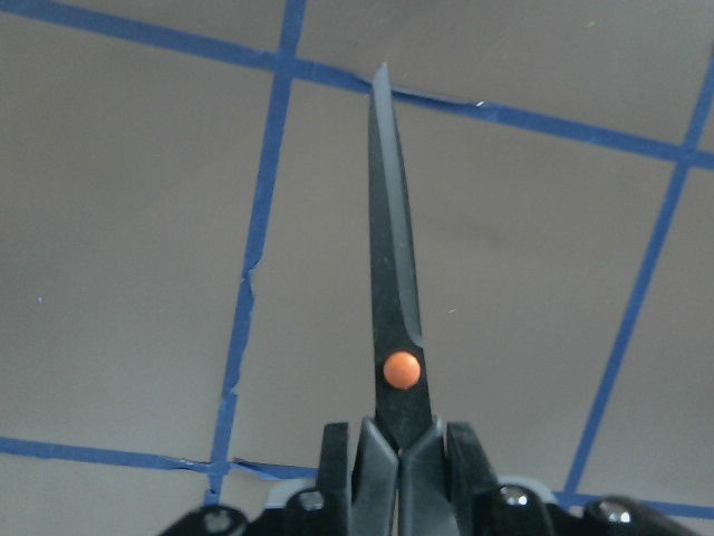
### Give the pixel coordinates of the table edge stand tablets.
No table edge stand tablets in view, so I can't say.

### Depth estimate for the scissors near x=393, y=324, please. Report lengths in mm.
145mm

